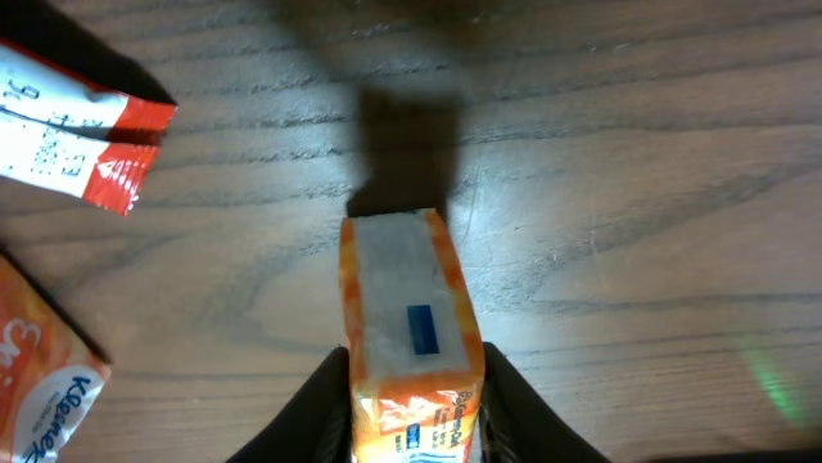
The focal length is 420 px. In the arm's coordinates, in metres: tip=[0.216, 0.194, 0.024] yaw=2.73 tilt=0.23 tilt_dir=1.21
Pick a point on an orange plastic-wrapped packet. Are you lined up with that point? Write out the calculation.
Orange plastic-wrapped packet: at (55, 374)
Going straight down, the gripper lands at: (406, 382)
Offset right in the picture ≈ -0.112 m
Offset up in the picture ≈ -0.033 m
Picture right, in the arm's axes = (cos(yaw), sin(yaw)) = (cos(2.73), sin(2.73)) = (-0.916, 0.400)
Picture up, in the arm's axes = (-sin(yaw), cos(yaw)) = (-0.400, -0.916)
Move = offset right × picture right + offset up × picture up = -0.112 × (-0.916, 0.400) + (-0.033) × (-0.400, -0.916) = (0.116, -0.015) m
Goal = tip + move = (0.216, 0.194) + (0.116, -0.015) = (0.332, 0.179) m
Distance to move = √(0.116² + (-0.015)²) = 0.117 m
Lined up (within 0.02 m)? 0.117 ≥ 0.02, so no
